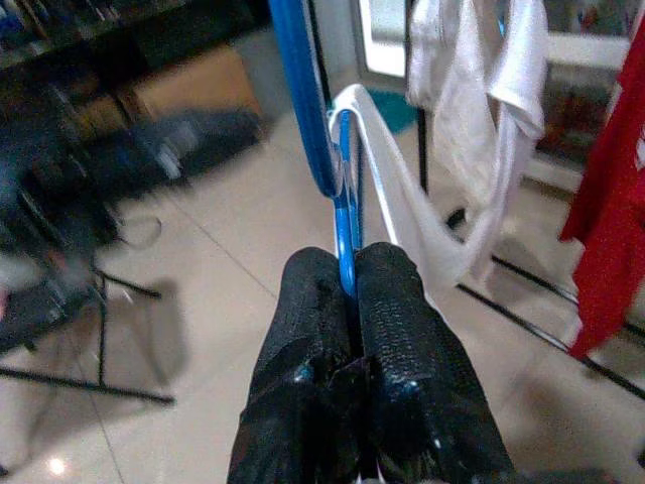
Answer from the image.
the spot at pixel (166, 418) depth value - 1026 millimetres
depth at the spot at pixel (69, 187) - 147 millimetres
the spot at pixel (152, 400) vs the spot at pixel (315, 308) closest - the spot at pixel (315, 308)
the spot at pixel (456, 25) camera depth - 621 millimetres
direct distance the spot at pixel (507, 104)–the spot at pixel (152, 400) - 1073 millimetres
the spot at pixel (507, 104) camera depth - 571 millimetres
the spot at pixel (626, 273) depth - 621 millimetres
